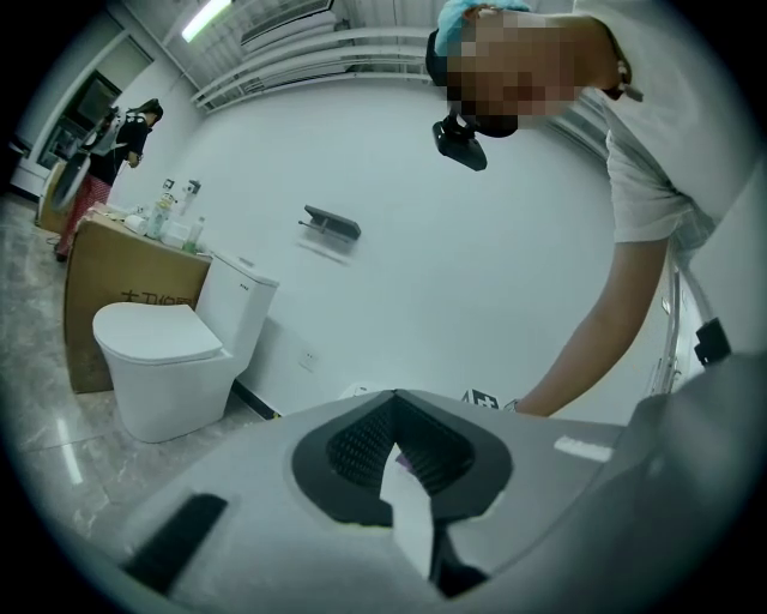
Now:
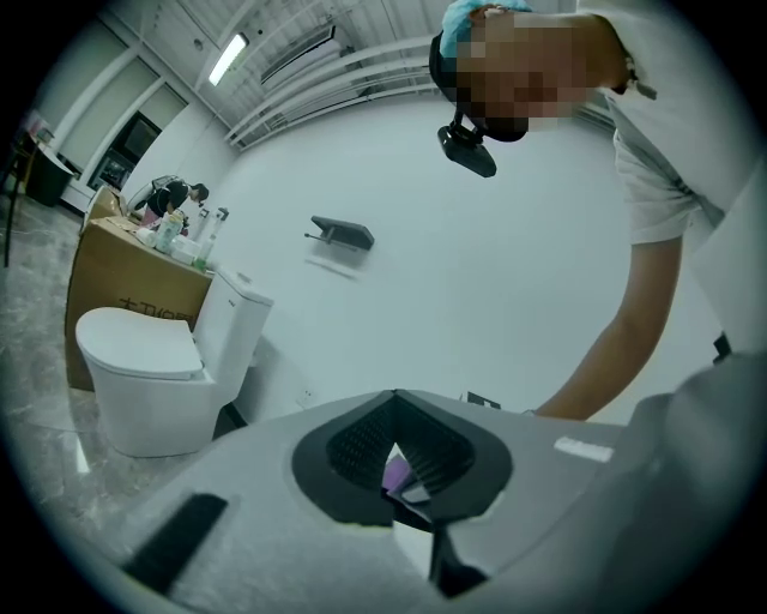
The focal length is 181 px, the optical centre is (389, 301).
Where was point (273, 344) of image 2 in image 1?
[274, 319]
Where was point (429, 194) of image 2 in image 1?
[408, 195]
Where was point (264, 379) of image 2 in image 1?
[266, 350]
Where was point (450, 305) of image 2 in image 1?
[418, 287]
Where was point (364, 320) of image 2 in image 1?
[355, 297]
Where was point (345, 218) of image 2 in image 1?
[337, 213]
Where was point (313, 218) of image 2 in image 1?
[306, 208]
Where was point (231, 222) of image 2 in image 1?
[205, 195]
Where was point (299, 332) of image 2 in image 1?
[297, 307]
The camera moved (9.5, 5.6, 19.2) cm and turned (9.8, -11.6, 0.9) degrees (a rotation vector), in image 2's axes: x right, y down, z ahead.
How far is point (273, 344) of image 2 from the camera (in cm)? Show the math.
In image 1: (274, 319)
Lens distortion: too large to triangulate
Estimated depth ≈ 71.1 cm
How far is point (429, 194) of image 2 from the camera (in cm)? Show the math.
In image 1: (408, 195)
Lens distortion: too large to triangulate
Estimated depth ≈ 68.6 cm
